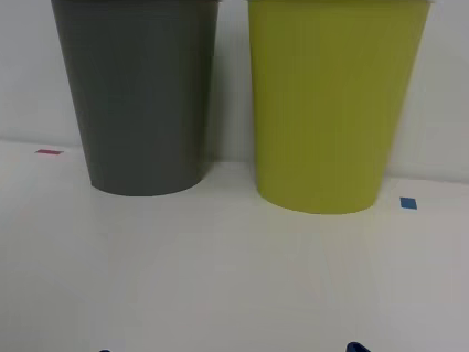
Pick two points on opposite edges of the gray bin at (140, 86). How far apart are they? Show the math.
Real size ≈ 16.4 cm
Opposite edges: (72, 93), (207, 96)
Size in the image = sqrt((207 - 72)^2 + (96 - 93)^2) = 135 px
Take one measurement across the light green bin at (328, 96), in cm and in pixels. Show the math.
Real size ≈ 16.6 cm
Opposite edges: (254, 103), (402, 103)
Size in the image = 402 - 254 = 148 px
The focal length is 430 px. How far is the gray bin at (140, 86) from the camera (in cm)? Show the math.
Distance = focal length * real size / size in the image = 430 * 16.4 / 135 = 52.2 cm
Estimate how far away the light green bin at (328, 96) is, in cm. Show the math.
Distance = focal length * real size / size in the image = 430 * 16.6 / 148 = 48.2 cm
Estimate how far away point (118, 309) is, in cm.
34.4
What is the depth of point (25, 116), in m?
0.752
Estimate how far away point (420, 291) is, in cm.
37.6
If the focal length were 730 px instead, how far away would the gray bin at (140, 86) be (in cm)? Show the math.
Distance = focal length * real size / size in the image = 730 * 16.4 / 135 = 88.7 cm
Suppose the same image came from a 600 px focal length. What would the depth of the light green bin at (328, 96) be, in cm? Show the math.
Distance = focal length * real size / size in the image = 600 * 16.6 / 148 = 67.3 cm
